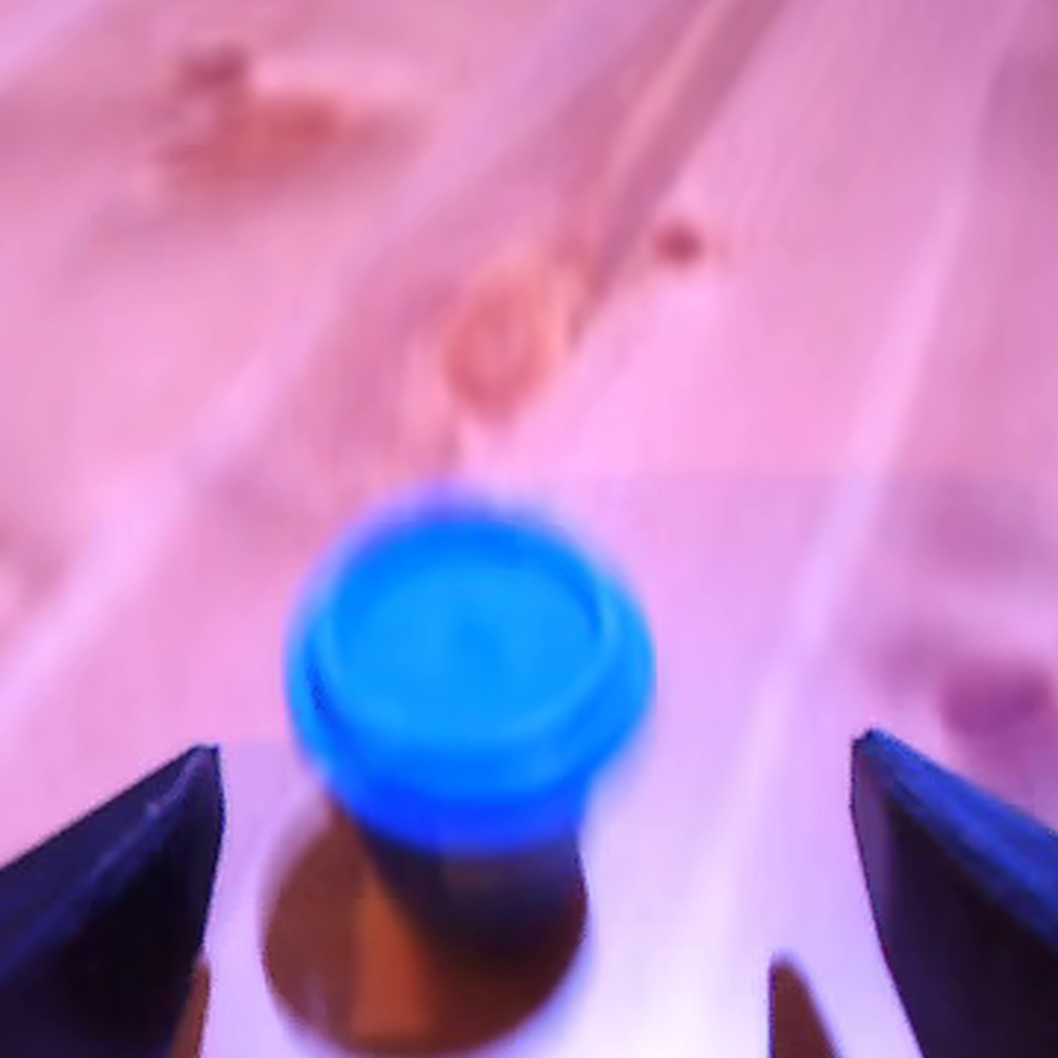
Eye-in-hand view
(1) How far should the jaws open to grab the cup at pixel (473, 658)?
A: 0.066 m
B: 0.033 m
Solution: B
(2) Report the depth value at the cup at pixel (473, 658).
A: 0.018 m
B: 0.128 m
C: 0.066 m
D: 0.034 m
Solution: B
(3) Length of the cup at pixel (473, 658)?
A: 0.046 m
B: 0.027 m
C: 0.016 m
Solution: A
